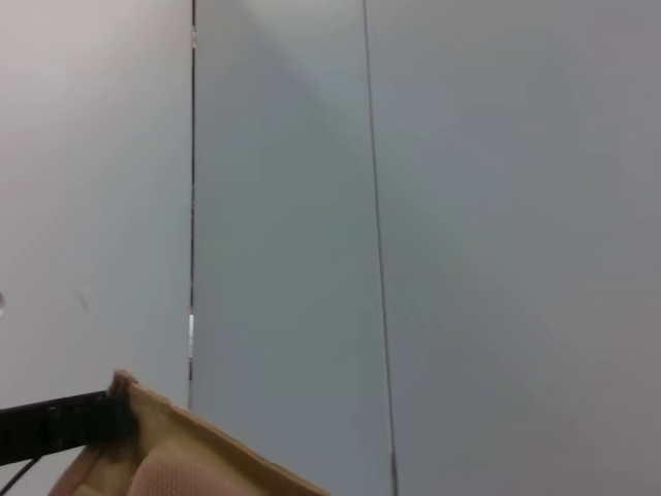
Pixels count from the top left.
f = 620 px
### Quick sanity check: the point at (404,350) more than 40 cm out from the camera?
Yes.

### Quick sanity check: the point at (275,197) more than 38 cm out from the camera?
Yes.

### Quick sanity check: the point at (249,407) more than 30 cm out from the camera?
Yes.

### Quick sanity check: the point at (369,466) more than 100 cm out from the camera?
No.

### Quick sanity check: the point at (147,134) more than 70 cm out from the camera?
Yes.

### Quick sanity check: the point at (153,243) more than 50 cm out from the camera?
Yes.

